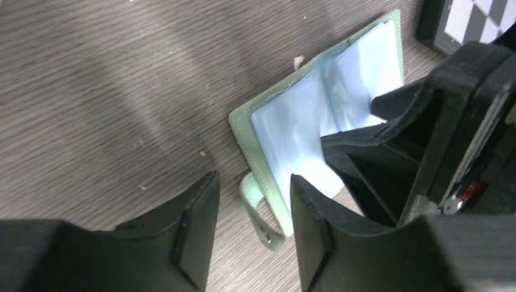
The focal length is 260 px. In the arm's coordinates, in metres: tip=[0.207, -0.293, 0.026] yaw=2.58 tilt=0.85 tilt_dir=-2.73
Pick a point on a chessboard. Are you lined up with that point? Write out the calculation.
Chessboard: at (459, 21)
Where the gripper would land if lowered straight down: (239, 172)
Offset right in the picture ≈ 0.205 m
Offset up in the picture ≈ 0.110 m
Picture right, in the arm's axes = (cos(yaw), sin(yaw)) = (cos(2.58), sin(2.58)) = (-0.846, 0.533)
Picture up, in the arm's axes = (-sin(yaw), cos(yaw)) = (-0.533, -0.846)
Move = offset right × picture right + offset up × picture up = 0.205 × (-0.846, 0.533) + 0.110 × (-0.533, -0.846) = (-0.232, 0.016) m
Goal = tip + move = (0.207, -0.293) + (-0.232, 0.016) = (-0.025, -0.277) m
Length of the move = √((-0.232)² + 0.016²) = 0.233 m
Lined up (within 0.02 m)? 0.233 ≥ 0.02, so no
